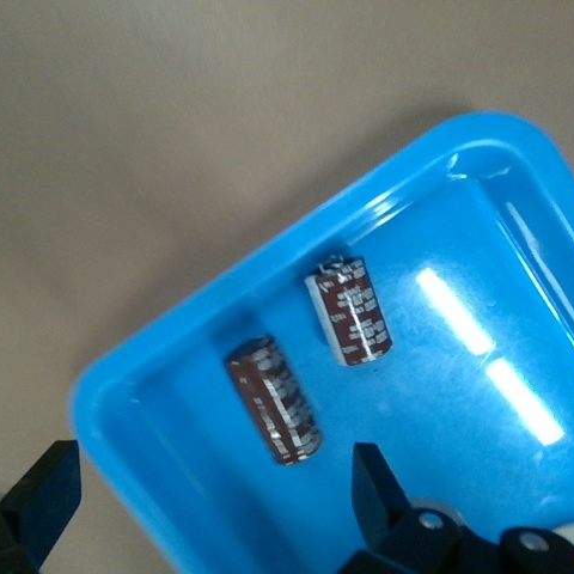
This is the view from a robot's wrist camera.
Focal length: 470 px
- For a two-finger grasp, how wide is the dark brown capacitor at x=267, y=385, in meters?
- 0.027 meters
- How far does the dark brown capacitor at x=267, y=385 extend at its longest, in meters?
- 0.063 meters
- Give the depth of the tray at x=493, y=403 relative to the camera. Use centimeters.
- 24.1 centimeters
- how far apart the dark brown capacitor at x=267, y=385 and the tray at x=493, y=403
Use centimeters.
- 12.2 centimeters
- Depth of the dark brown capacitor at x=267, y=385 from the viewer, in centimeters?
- 22.1 centimeters
